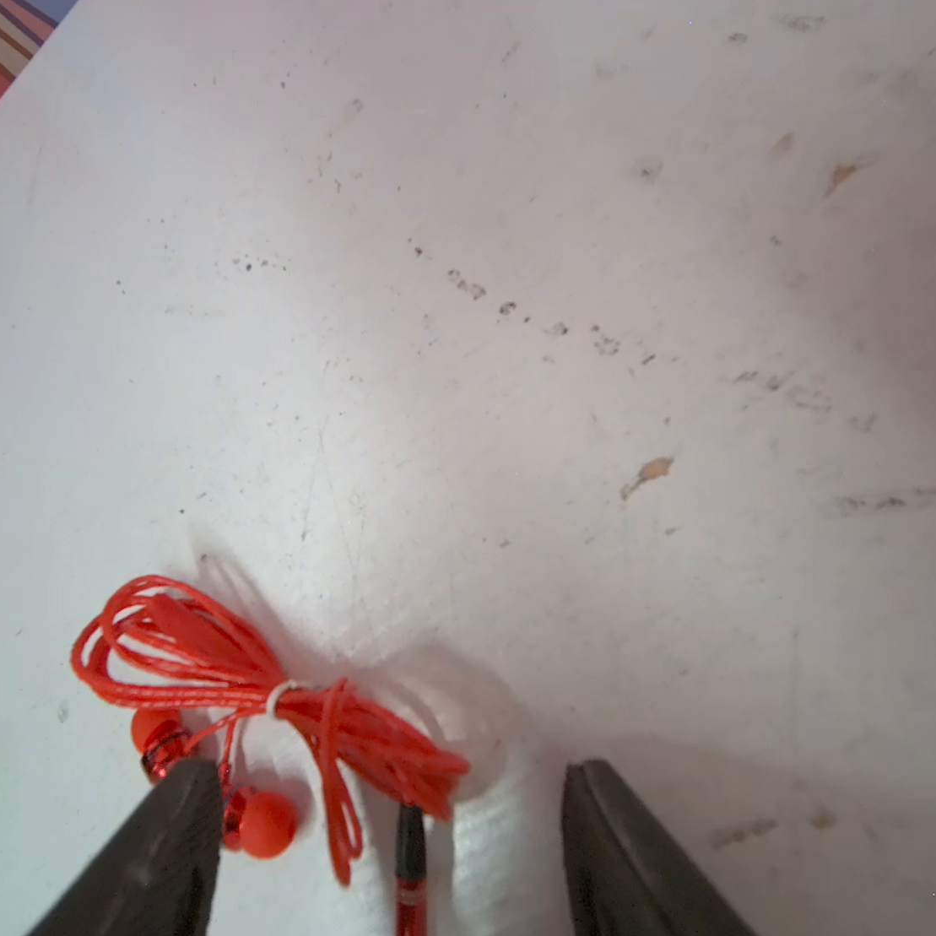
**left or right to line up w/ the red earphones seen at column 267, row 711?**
left

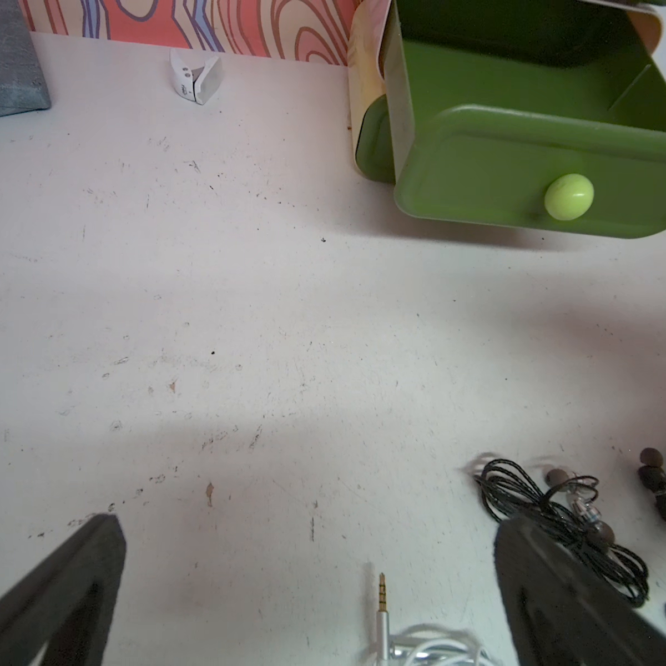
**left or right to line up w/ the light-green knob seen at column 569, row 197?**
right

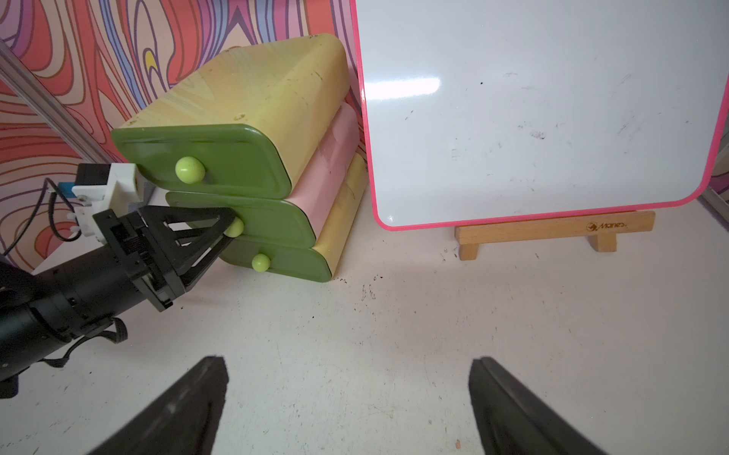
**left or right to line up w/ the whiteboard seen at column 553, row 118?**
right

